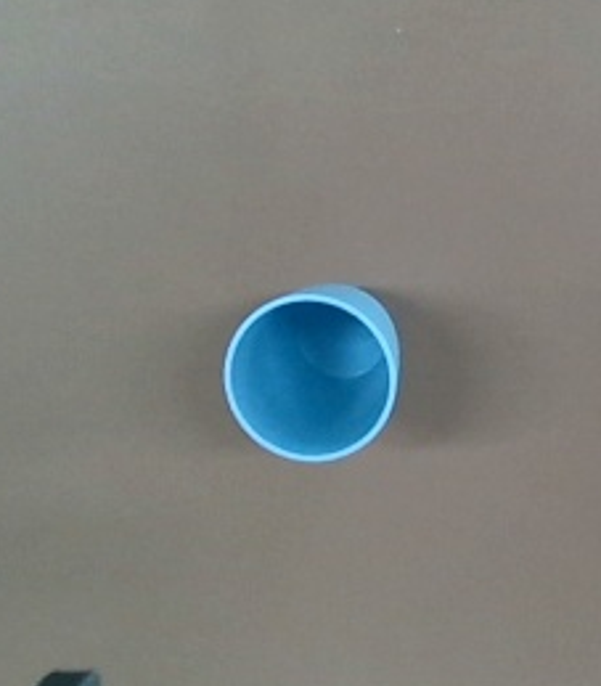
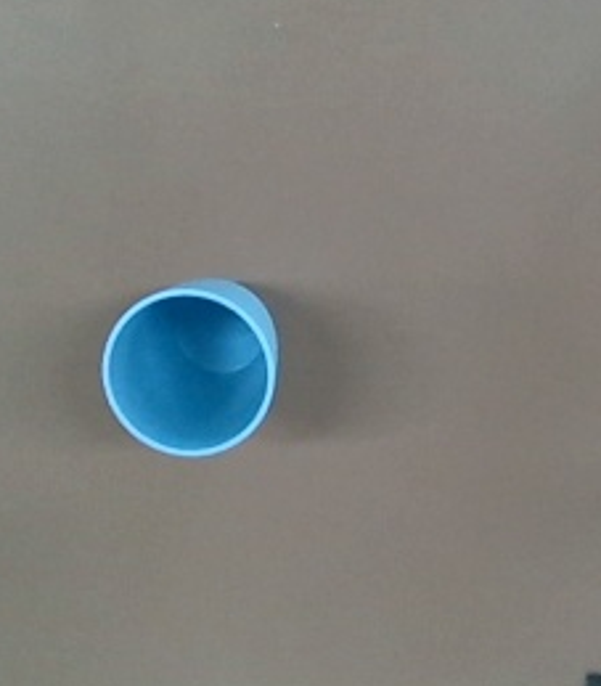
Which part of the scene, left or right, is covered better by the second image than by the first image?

right

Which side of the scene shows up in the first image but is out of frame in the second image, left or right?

left

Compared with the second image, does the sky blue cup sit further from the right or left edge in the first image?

left

